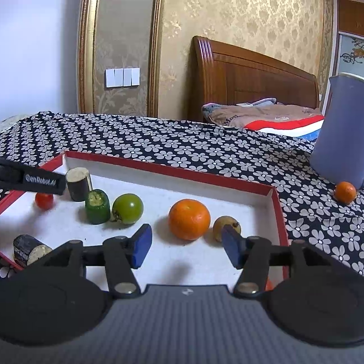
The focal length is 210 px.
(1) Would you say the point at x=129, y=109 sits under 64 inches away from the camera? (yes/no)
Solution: Yes.
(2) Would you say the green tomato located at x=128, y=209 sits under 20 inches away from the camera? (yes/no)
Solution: Yes.
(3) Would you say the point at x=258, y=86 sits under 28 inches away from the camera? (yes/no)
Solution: No.
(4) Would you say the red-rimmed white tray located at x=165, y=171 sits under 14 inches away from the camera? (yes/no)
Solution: Yes.
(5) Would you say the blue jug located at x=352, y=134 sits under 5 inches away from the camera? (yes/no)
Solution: No.
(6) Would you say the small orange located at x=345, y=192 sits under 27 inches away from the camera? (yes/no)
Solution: Yes.
